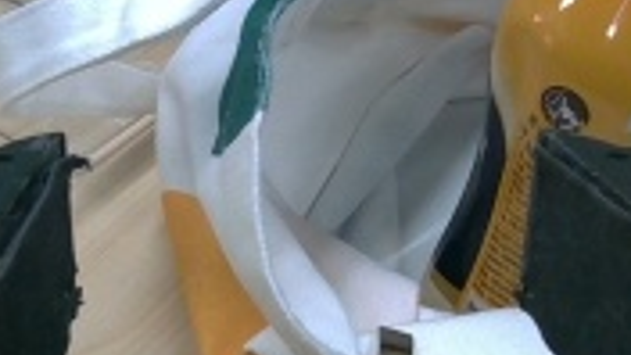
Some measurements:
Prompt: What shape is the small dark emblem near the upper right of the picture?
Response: The small dark emblem is round.

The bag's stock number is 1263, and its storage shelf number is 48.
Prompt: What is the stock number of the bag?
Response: 1263

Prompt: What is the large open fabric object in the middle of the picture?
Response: It is a bag, open so that its inside can be seen.

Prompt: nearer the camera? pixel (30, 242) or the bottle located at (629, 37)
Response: pixel (30, 242)

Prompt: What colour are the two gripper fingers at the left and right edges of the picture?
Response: Very dark green or black

